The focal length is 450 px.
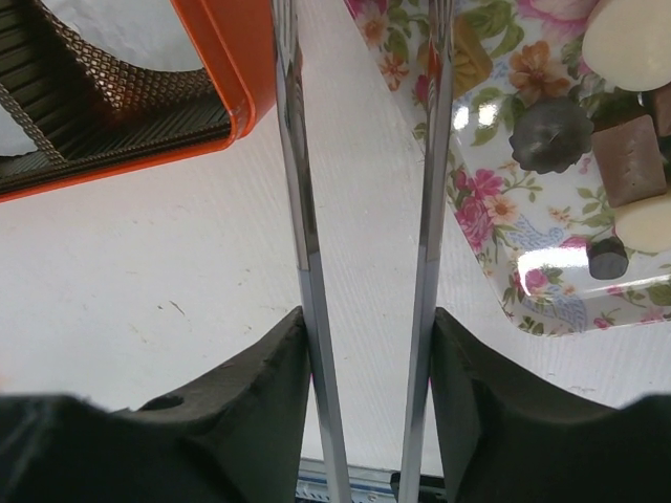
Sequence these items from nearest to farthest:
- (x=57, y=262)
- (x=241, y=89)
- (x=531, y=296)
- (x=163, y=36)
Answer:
(x=241, y=89) < (x=163, y=36) < (x=531, y=296) < (x=57, y=262)

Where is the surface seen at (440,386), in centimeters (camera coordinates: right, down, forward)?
(2.8, 3.5, 11.5)

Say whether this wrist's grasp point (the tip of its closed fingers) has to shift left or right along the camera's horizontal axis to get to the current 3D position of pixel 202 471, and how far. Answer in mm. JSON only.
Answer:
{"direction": "left", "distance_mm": 28}

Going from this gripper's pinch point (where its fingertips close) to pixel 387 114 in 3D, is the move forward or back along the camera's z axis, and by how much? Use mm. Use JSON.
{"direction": "forward", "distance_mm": 51}

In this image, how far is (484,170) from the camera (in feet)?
0.657

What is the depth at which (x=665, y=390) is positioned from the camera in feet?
0.871

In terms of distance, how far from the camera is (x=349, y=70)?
0.192 meters

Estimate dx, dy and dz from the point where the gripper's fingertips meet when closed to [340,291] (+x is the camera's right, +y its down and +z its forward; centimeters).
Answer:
(-0.8, 0.6, 13.9)

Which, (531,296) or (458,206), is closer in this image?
(458,206)

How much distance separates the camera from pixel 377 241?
9.89 inches

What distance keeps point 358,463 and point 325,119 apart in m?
0.375

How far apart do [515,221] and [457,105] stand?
6.6 centimetres

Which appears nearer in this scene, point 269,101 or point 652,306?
point 269,101

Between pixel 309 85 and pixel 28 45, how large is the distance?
0.116 metres

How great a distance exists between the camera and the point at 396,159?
0.213 metres

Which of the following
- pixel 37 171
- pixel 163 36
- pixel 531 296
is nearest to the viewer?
pixel 163 36

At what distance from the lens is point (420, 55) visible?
0.169m

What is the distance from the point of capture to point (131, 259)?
1.068ft

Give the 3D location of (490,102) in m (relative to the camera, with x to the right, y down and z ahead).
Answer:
(0.063, -0.061, 0.179)

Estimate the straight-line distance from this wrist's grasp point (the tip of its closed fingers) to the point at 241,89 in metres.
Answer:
0.085

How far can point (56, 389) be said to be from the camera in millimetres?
533

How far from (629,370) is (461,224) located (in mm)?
161

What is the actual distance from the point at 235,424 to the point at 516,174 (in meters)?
0.173

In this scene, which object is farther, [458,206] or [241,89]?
[458,206]

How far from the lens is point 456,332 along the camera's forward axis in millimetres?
110

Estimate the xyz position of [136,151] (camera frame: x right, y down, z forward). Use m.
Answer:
(-0.081, -0.041, 0.192)

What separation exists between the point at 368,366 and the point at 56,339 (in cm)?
30.4
